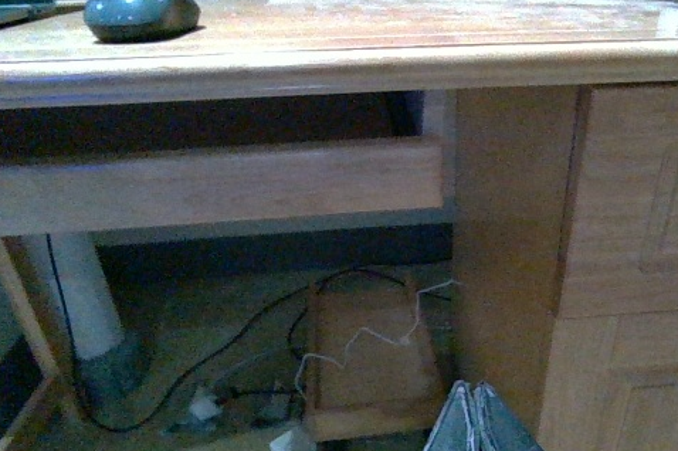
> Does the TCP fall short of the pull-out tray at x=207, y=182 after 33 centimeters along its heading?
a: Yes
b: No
b
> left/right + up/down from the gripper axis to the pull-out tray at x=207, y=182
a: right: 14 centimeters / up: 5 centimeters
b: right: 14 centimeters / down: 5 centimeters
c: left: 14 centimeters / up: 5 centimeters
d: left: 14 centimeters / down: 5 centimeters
d
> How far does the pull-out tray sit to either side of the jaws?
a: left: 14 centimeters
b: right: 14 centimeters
a
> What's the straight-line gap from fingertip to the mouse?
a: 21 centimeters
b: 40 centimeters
b
